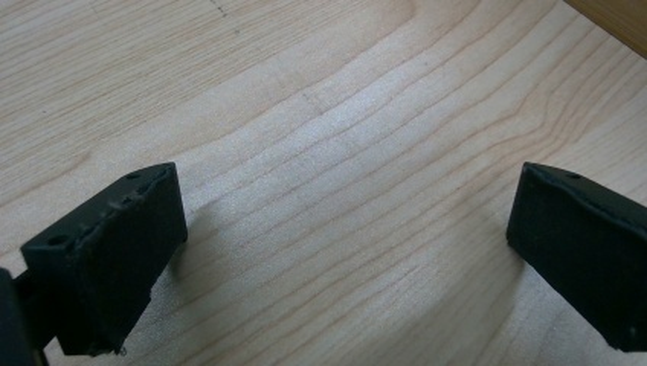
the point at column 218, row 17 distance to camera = 13 cm.
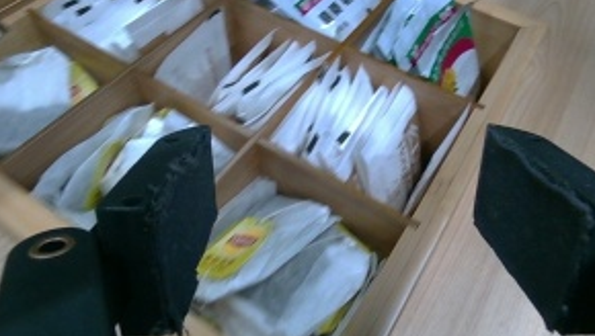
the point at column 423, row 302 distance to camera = 22 cm.
